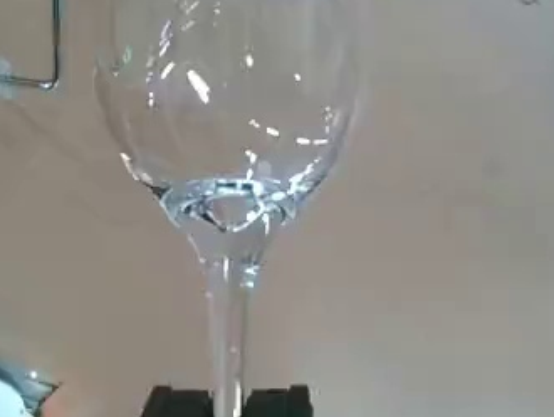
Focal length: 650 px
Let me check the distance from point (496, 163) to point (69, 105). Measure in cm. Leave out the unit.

32.6

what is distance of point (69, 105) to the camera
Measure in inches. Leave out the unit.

17.8

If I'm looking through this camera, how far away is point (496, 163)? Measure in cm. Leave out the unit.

51.4

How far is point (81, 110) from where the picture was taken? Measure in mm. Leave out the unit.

456

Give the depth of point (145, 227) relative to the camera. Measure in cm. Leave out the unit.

54.5

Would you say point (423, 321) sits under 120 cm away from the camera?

yes

